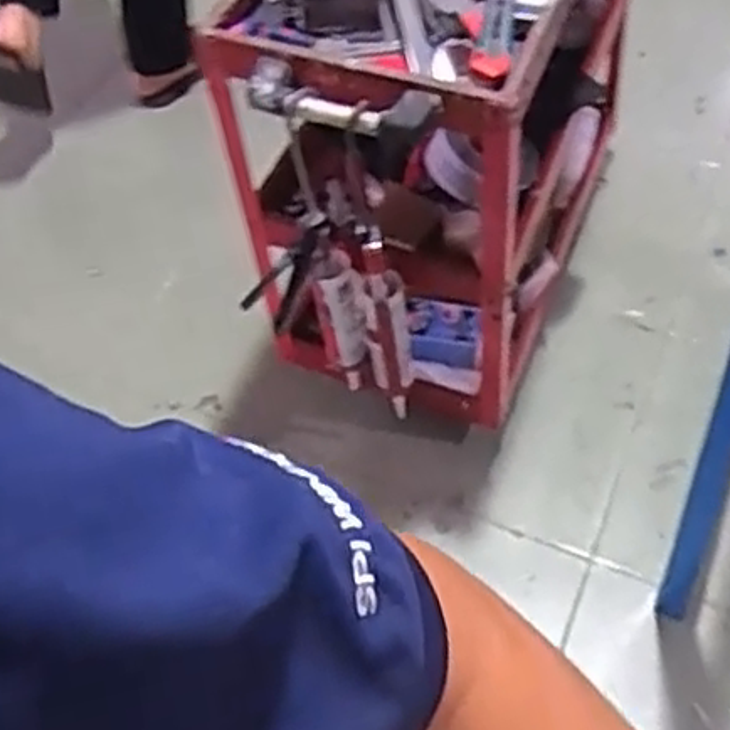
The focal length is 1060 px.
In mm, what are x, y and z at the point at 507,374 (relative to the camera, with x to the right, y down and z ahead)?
(213, 11, 1581)

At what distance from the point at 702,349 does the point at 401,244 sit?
0.602m

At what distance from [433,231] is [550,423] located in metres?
0.460

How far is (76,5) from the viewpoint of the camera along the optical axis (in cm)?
239.5

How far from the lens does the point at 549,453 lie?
1.663m

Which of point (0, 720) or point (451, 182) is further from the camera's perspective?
point (451, 182)

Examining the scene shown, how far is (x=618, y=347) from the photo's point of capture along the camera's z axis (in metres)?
1.719

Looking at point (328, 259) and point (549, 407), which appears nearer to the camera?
point (328, 259)

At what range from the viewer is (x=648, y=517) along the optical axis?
154.0 cm

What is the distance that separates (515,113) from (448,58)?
0.125 meters

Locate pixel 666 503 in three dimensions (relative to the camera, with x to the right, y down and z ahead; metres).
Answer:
(0.439, 0.197, 1.549)

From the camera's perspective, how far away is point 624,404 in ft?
5.414

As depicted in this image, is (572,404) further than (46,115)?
No

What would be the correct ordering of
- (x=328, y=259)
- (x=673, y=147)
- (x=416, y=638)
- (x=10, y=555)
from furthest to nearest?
1. (x=673, y=147)
2. (x=328, y=259)
3. (x=416, y=638)
4. (x=10, y=555)

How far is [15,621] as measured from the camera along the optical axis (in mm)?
180

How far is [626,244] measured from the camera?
183.0cm

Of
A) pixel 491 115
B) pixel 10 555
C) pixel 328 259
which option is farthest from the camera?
pixel 328 259

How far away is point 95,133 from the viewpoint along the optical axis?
7.246 feet

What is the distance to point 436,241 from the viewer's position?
4.435ft

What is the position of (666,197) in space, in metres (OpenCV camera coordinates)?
(0.556, -0.307, 1.887)

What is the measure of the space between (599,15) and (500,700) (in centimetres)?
144.1

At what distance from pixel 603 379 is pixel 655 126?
0.575 m

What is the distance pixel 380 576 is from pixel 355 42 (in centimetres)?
97.2
